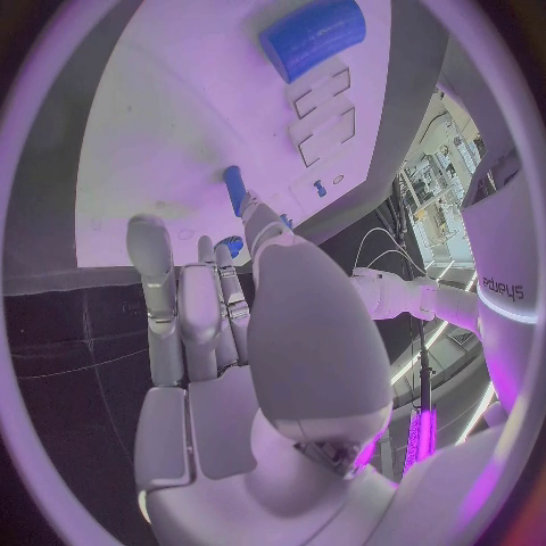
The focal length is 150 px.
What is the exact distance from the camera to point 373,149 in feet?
0.635

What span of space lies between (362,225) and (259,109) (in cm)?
74.4

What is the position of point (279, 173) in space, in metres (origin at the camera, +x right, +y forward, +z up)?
(0.013, 0.177, 0.099)

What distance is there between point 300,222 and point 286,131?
0.238m

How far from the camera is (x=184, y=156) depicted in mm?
104

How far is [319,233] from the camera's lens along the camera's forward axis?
536mm

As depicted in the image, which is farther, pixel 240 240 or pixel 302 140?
pixel 240 240

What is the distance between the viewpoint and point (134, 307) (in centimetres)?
55.1

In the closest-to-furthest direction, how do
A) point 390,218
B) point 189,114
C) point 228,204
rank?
point 189,114
point 228,204
point 390,218

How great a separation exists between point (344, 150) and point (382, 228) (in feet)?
2.117

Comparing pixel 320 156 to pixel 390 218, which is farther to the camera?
pixel 390 218

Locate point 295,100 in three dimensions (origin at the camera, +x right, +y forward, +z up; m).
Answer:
(0.022, 0.093, 0.111)

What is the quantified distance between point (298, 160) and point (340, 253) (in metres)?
0.650

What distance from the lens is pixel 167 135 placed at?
3.22 inches

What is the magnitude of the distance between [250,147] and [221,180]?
43 millimetres

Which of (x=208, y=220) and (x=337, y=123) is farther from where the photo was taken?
(x=208, y=220)

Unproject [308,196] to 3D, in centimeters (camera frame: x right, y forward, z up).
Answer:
(7.1, 25.4, 10.8)

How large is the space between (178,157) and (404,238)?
87.5 centimetres

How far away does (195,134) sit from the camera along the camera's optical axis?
9.3 cm

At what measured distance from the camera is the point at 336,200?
0.332 m

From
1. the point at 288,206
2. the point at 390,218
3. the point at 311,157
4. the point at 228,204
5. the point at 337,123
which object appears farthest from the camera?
the point at 390,218

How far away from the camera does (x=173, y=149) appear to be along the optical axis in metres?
0.094

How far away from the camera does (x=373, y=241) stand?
66.6cm
